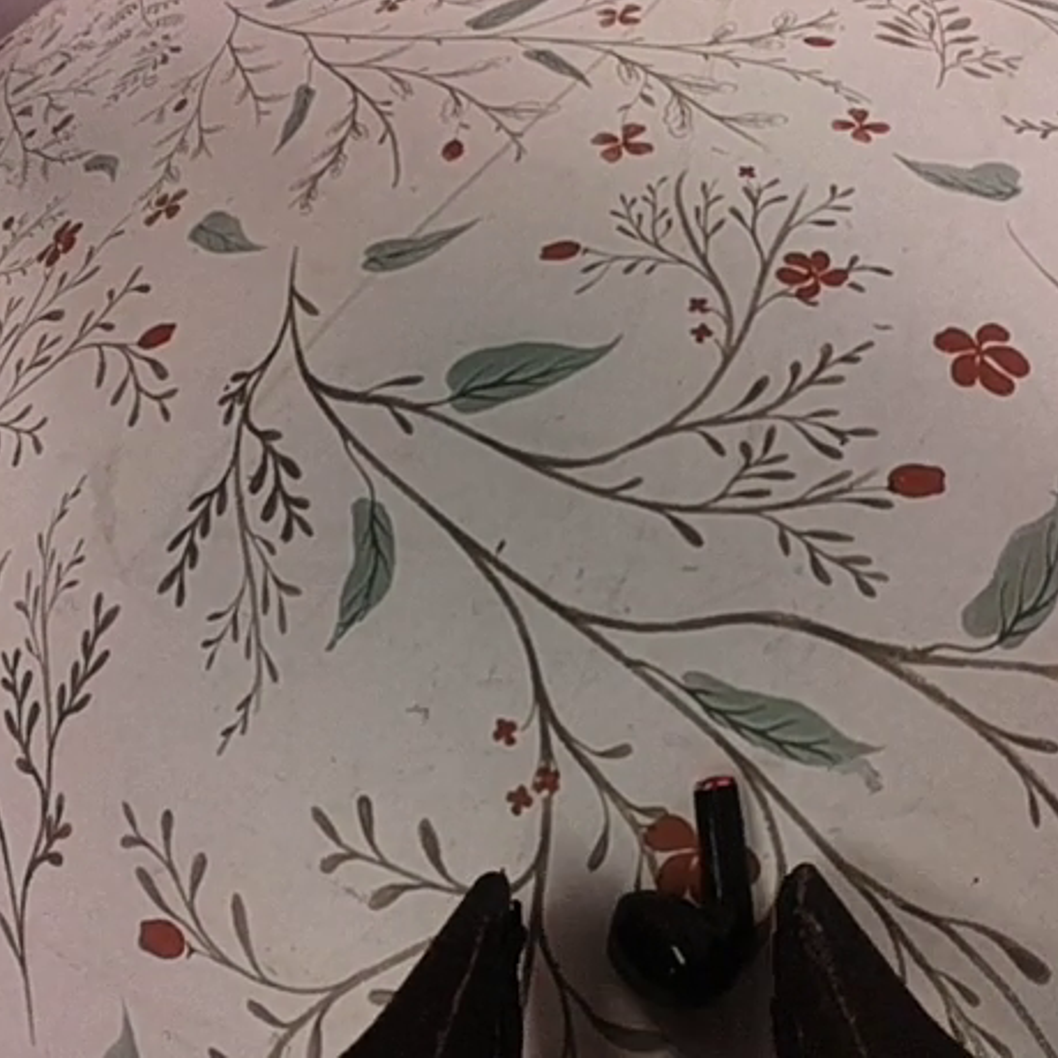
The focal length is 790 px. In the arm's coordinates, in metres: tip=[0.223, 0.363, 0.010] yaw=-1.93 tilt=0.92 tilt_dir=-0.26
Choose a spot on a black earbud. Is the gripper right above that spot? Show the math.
Black earbud: pixel (681, 953)
Going straight down, the gripper lands at: (645, 903)
Gap right in the image: about 0.005 m
Gap up in the image: about -0.007 m
Image right, in the arm's axes = (cos(yaw), sin(yaw)) = (cos(-1.93), sin(-1.93)) = (-0.352, -0.936)
Image up, in the arm's axes = (-sin(yaw), cos(yaw)) = (0.936, -0.352)
Move = gap right * image right + gap up * image up = 0.005 * (-0.352, -0.936) + (-0.007) * (0.936, -0.352) = (-0.008, -0.002) m
Goal = tip + move = (0.223, 0.363) + (-0.008, -0.002) = (0.215, 0.361) m
Distance to move = sqrt((-0.008)^2 + (-0.002)^2) = 0.008 m
Lined up (within 0.02 m)? 0.008 < 0.02, so yes
